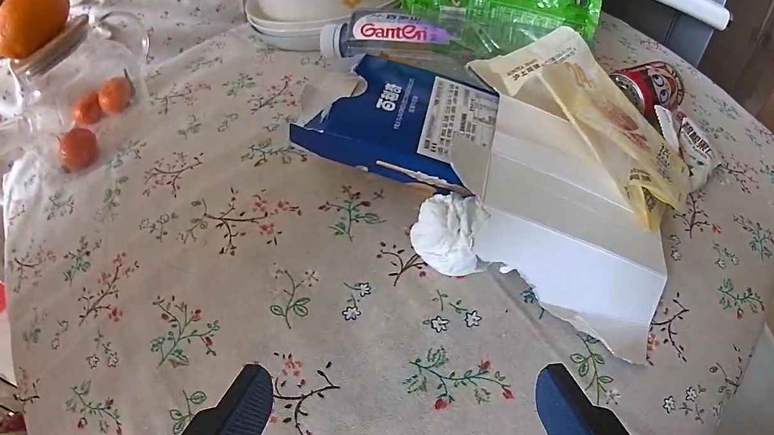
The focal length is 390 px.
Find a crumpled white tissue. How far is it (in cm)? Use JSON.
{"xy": [449, 234], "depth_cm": 20.0}
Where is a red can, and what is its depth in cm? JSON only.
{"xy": [647, 86], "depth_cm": 25.3}
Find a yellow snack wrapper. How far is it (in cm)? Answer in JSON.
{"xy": [596, 108], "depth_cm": 21.6}
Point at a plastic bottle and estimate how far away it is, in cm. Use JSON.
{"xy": [395, 32], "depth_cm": 26.6}
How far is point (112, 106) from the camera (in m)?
0.297
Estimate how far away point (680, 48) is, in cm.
46.1
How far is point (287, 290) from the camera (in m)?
0.212
